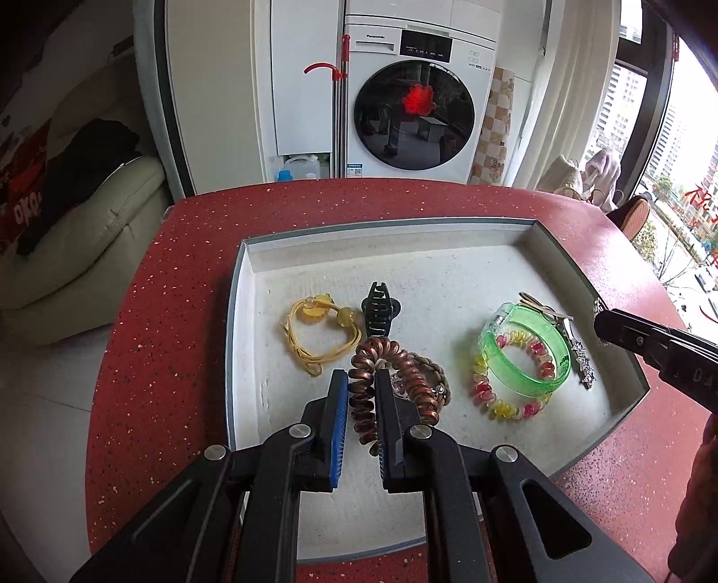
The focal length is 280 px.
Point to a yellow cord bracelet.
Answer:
(314, 334)

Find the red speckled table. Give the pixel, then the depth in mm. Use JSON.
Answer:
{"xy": [148, 314], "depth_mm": 192}

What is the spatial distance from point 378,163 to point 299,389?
1103 mm

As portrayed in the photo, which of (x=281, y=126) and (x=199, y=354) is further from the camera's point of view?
(x=281, y=126)

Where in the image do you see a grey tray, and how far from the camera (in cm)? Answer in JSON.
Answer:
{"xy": [242, 314], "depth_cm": 17.4}

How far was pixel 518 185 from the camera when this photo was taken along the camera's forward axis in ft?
3.354

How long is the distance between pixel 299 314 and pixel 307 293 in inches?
0.82

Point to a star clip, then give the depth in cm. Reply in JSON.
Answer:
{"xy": [584, 359], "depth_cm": 16.8}

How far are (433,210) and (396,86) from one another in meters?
0.855

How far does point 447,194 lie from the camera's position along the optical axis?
326 mm

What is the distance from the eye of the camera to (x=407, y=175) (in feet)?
3.616

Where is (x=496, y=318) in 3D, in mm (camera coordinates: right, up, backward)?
(93, -8, -176)

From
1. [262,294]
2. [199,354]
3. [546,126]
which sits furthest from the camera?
[546,126]

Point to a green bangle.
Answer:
[525,350]

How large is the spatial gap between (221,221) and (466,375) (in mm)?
289

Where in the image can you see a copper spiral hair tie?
(375,352)

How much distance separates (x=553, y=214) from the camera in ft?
1.081

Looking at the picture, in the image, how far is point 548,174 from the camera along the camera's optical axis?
0.712 m

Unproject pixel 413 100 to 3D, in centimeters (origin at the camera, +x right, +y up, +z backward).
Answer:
(19.8, 78.8, -83.0)

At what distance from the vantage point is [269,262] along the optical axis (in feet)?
0.699

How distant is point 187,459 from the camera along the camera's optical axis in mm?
128

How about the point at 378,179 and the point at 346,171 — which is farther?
the point at 346,171

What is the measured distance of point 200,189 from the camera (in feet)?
2.483
